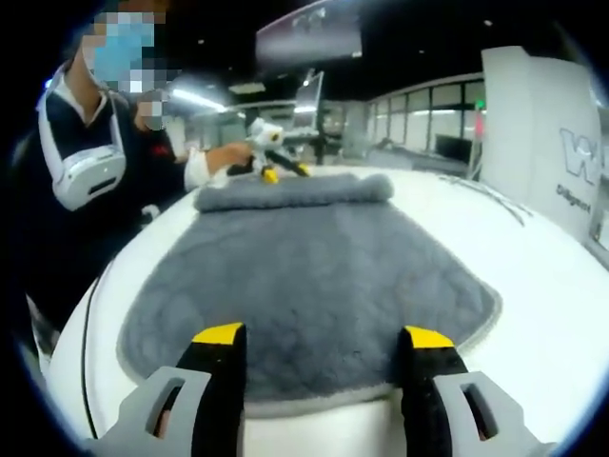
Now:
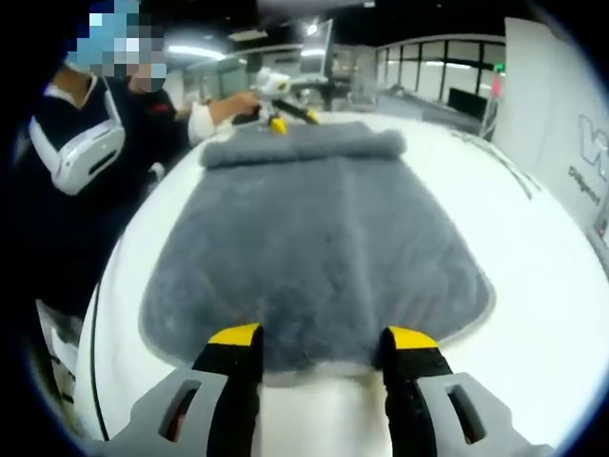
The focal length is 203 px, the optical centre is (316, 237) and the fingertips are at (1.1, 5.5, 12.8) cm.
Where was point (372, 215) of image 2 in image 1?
[364, 251]
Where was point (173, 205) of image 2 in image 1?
[164, 241]
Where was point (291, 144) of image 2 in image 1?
[283, 192]
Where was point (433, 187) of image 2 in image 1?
[424, 224]
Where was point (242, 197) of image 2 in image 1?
[233, 239]
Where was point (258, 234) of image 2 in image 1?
[249, 272]
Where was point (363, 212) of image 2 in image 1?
[355, 249]
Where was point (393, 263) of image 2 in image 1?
[392, 288]
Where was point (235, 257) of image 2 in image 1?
[225, 290]
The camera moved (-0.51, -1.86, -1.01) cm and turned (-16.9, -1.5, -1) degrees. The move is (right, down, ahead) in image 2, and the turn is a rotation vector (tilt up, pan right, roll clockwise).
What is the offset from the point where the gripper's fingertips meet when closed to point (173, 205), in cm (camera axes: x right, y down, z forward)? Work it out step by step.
In image 1: (164, 241)
Lens distortion: too large to triangulate
Estimated depth ≈ 23.1 cm
Right of the camera ≈ -20.2 cm
Down from the camera ≈ -4.6 cm
From the fingertips = (right, down, depth) - fingertips = (-20.2, -4.6, 23.1) - (1.1, 5.5, 12.8) = (-21.3, -10.1, 10.3) cm
Between the fingers? no
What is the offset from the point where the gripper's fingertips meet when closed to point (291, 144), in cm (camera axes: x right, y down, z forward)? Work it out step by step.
In image 1: (283, 192)
Lens distortion: too large to triangulate
Estimated depth ≈ 29.6 cm
Right of the camera ≈ -4.0 cm
Down from the camera ≈ -14.8 cm
From the fingertips = (right, down, depth) - fingertips = (-4.0, -14.8, 29.6) - (1.1, 5.5, 12.8) = (-5.1, -20.3, 16.8) cm
Between the fingers? no
